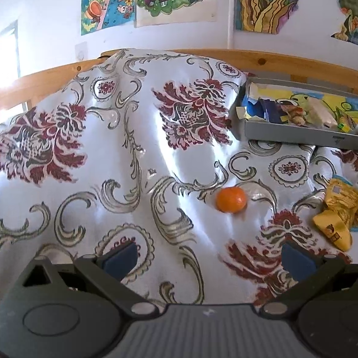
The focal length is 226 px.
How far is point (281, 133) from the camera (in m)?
0.36
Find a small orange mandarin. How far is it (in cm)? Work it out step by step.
Location: (231, 199)
Edge pixels: (214, 203), (247, 198)
Span in the image = sqrt((247 - 214)^2 + (203 - 198)^2) = 33 px
Real span ≈ 4.3 cm
Distance = focal length * real span / span in the image = 226 * 4.3 / 33 = 29.4 cm
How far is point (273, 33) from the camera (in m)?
0.52
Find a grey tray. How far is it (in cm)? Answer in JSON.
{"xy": [323, 137], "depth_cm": 34.8}
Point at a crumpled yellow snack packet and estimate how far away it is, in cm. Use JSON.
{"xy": [339, 212], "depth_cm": 27.4}
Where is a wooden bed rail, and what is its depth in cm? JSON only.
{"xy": [299, 65], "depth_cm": 50.5}
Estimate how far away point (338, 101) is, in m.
0.50
